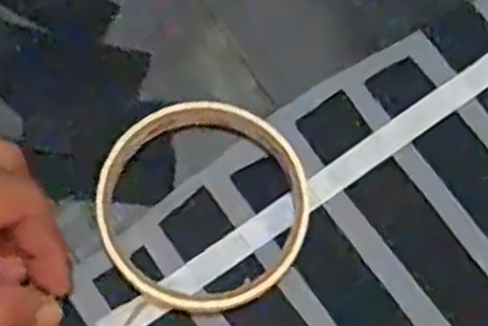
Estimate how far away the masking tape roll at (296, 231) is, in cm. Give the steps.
Opposite edges: (93, 208), (313, 208)
Actual span ≈ 9.0 cm
Span in the image = 313 - 93 = 220 px
Focal length ≈ 850 px
Distance = focal length · actual span / span in the image = 850 · 9.0 / 220 = 34.8 cm
